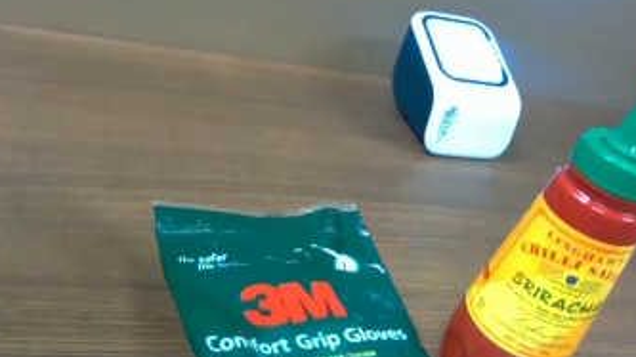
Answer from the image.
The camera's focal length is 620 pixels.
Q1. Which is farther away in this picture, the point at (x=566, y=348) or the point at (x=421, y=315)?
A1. The point at (x=421, y=315).

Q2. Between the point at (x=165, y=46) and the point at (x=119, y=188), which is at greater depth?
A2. It's the point at (x=165, y=46).

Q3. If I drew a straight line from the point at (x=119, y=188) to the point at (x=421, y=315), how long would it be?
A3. Around 8.4 inches, point to point.

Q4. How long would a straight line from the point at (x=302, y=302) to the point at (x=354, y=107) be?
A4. About 11.6 inches, straight-line.

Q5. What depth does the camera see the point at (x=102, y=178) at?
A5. 16.3 inches or so.

